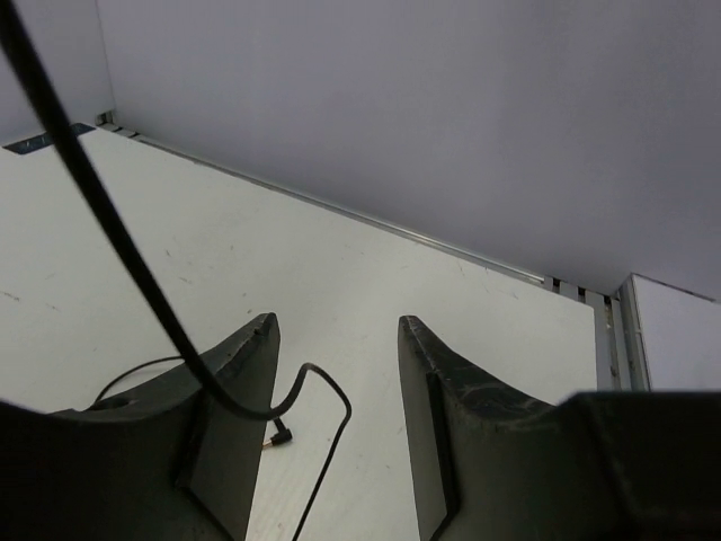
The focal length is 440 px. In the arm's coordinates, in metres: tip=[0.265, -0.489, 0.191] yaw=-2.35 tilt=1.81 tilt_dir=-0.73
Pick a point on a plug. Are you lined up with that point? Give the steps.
Plug: pixel (277, 434)
Going straight down, the gripper lands: below the image
Offset right in the image ≈ -0.019 m
Offset up in the image ≈ 0.064 m
Image right, in the arm's axes = (cos(yaw), sin(yaw)) = (cos(-2.35), sin(-2.35)) = (-0.703, -0.711)
Image up, in the arm's axes = (-sin(yaw), cos(yaw)) = (0.711, -0.703)
Move = offset right × image right + offset up × image up = -0.019 × (-0.703, -0.711) + 0.064 × (0.711, -0.703) = (0.059, -0.031) m
Goal = tip + move = (0.265, -0.489) + (0.059, -0.031) = (0.324, -0.520) m
Distance to move = √(0.059² + (-0.031)²) = 0.067 m
Lined up (within 0.02 m)? 0.067 ≥ 0.02, so no
